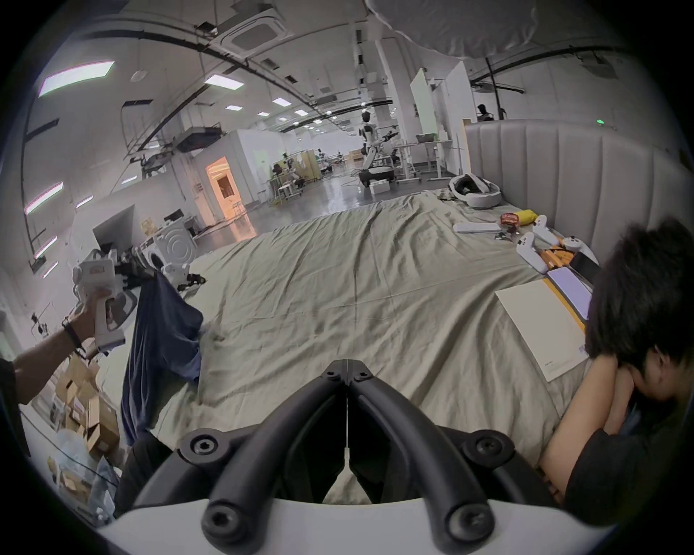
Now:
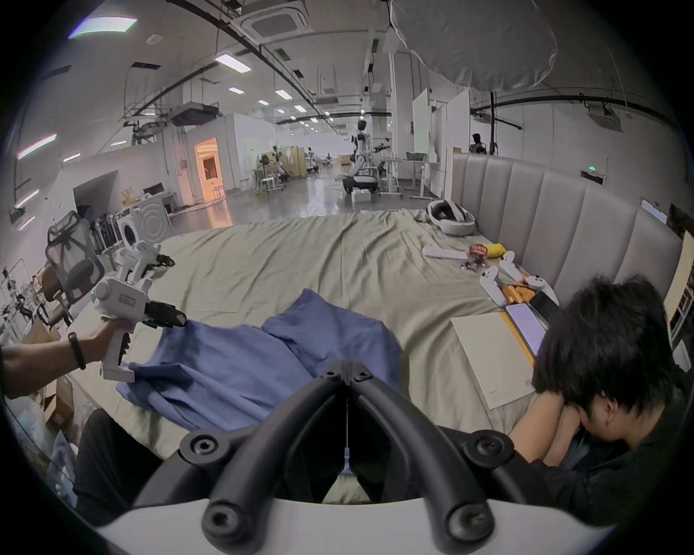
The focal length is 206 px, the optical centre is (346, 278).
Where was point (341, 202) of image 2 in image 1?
[361, 196]
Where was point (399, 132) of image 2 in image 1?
[405, 117]
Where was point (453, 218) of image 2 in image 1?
[478, 190]
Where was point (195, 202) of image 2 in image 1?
[217, 221]
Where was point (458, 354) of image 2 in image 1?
[508, 328]
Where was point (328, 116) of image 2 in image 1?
[330, 115]
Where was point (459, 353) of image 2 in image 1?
[510, 326]
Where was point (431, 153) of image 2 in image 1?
[441, 132]
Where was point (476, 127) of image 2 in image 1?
[479, 98]
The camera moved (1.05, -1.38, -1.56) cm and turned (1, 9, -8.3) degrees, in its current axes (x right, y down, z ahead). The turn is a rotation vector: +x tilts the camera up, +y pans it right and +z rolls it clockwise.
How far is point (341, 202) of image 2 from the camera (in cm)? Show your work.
Match in image 1: (361, 196)
Lens distortion: small
Without the rotation = (361, 196) rotated by (-1, -9, 8.3) degrees = (340, 201)
Shift in x = 340 - 341 = -1 px, too small to triangulate
Depth ≈ 352.1 cm
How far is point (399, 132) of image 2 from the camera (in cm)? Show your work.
Match in image 1: (405, 117)
Lens distortion: too large to triangulate
Depth ≈ 452.9 cm
